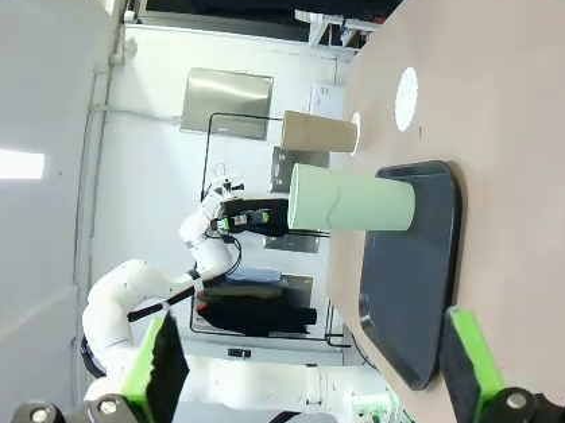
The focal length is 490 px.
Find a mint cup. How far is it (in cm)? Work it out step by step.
Position in the image: (331, 201)
Opposite edges: (290, 197), (414, 197)
Size in pixels = 414 - 290 = 124 px
True size ~ 16.1 cm
Distance from the camera = focal length * true size / size in pixels = 490 * 16.1 / 124 = 63.6 cm
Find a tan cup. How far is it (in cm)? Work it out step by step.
Position in the image: (313, 134)
Opposite edges: (318, 151), (321, 118)
Size in pixels = sqrt((321 - 318)**2 + (151 - 118)**2) = 33 px
True size ~ 7.0 cm
Distance from the camera = focal length * true size / size in pixels = 490 * 7.0 / 33 = 103.9 cm
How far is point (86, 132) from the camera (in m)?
3.95
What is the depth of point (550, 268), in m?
0.32
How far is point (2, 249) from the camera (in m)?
2.73
